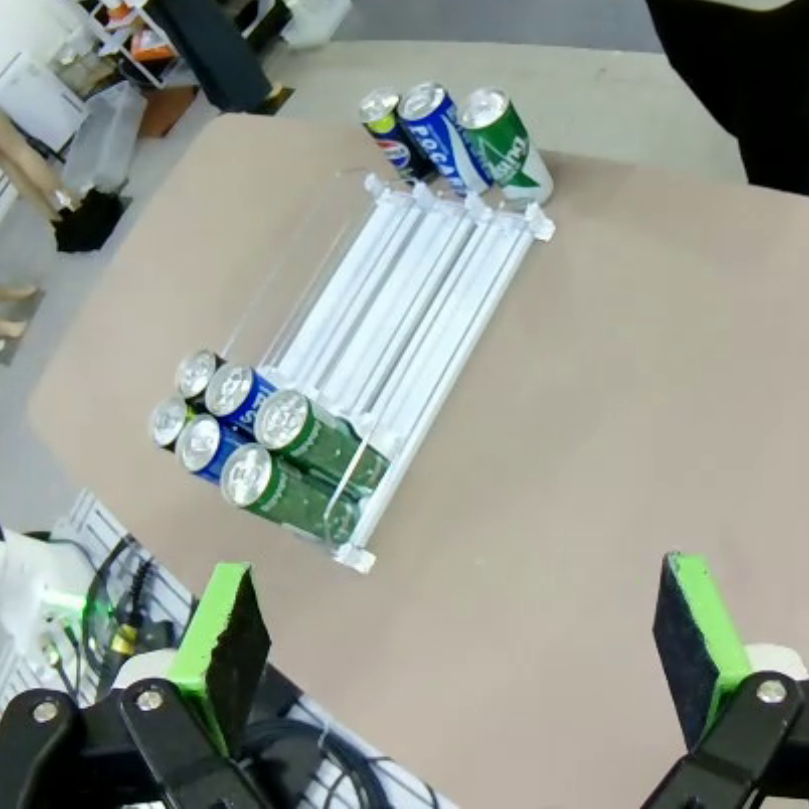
Which is farther from the spot the photo was taken from, the green can at (262, 486) or the blue can at (427, 113)?
The blue can.

In the real world, how wide is the green can at (262, 486) (cm)?
4.5cm.

